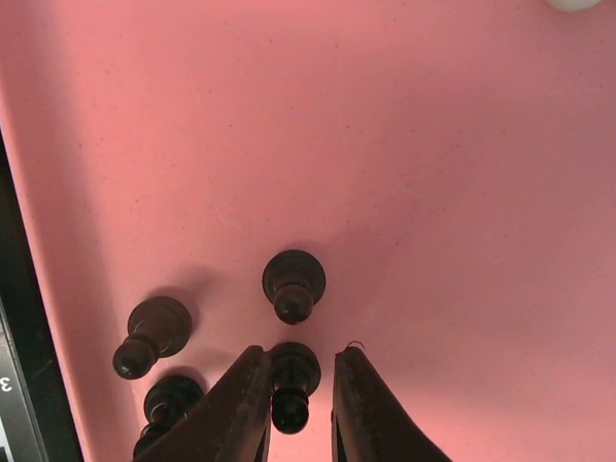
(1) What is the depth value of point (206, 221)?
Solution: 101 mm
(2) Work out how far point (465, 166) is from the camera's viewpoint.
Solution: 100 mm
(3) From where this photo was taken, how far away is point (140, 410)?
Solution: 108 mm
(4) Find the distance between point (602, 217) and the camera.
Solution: 104 mm
